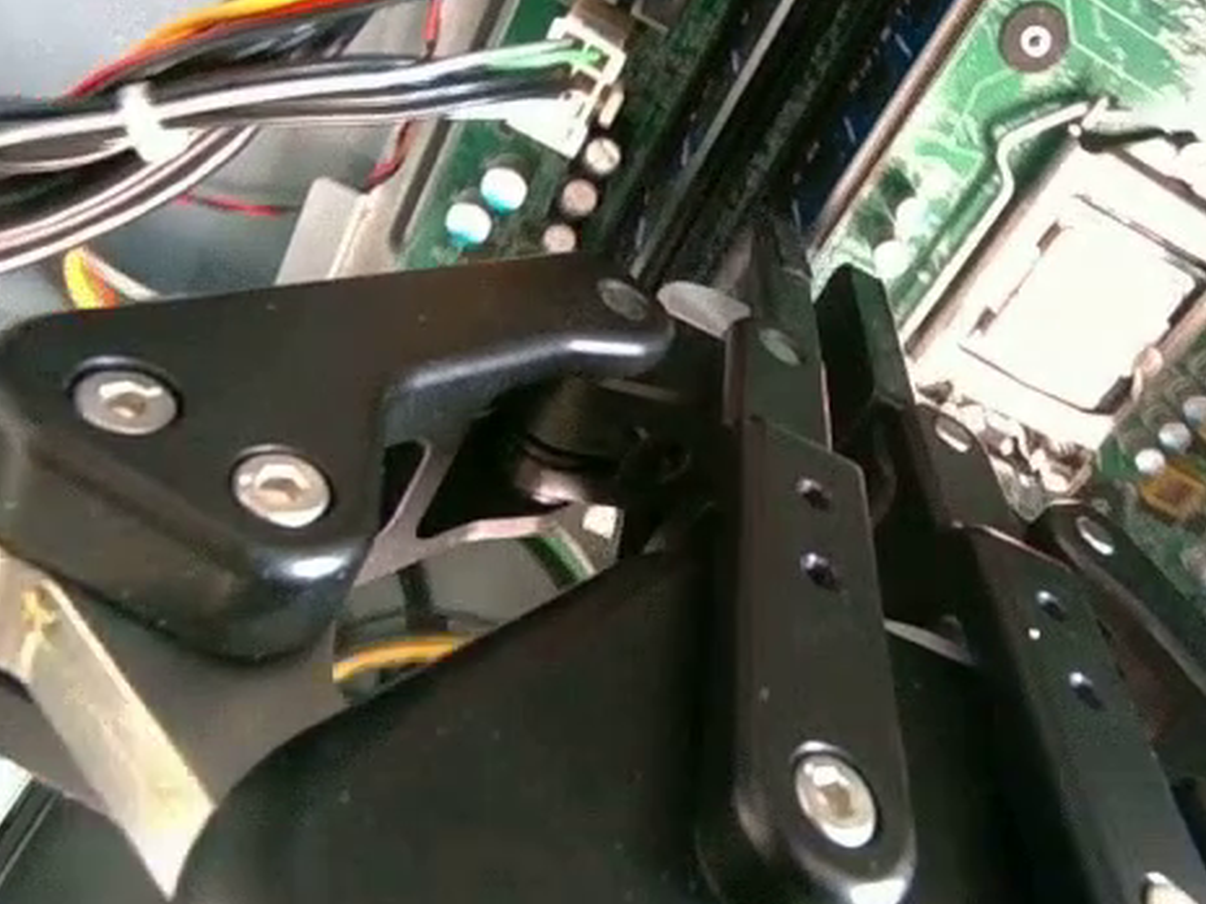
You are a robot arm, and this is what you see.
[request] What width must the gripper clear to close on the processor socket at (x=1111, y=266), in centimeters?
[reply] approx. 5 centimetres
[request] What's the distance from my viewpoint to the processor socket at (x=1111, y=266), in centimeters?
[reply] approx. 19 centimetres
